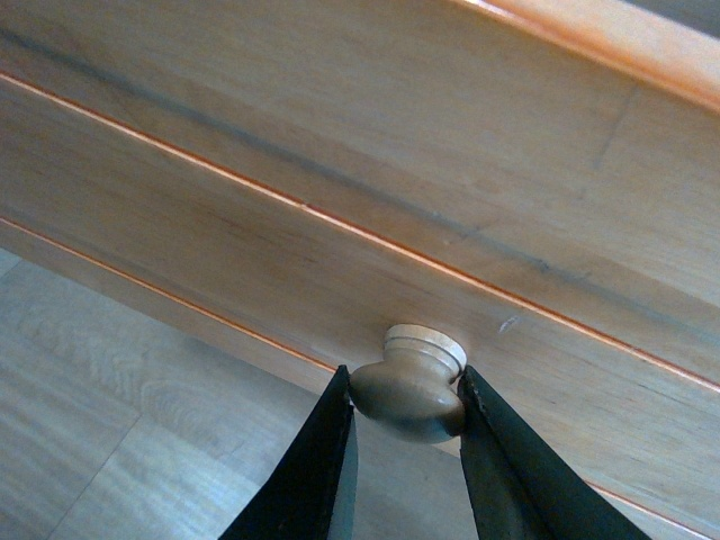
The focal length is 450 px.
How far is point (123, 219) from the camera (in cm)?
10.6
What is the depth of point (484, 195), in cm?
6.3
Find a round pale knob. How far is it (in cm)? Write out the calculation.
Position in the image: (403, 390)
Edge pixels: (405, 439), (410, 325)
Apparent size = √((410 − 405)² + (439 − 325)²) = 114 px
Real size ≈ 2.2 cm
Depth = focal length × real size / apparent size = 450 × 2.2 / 114 = 8.7 cm
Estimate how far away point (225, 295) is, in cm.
12.4
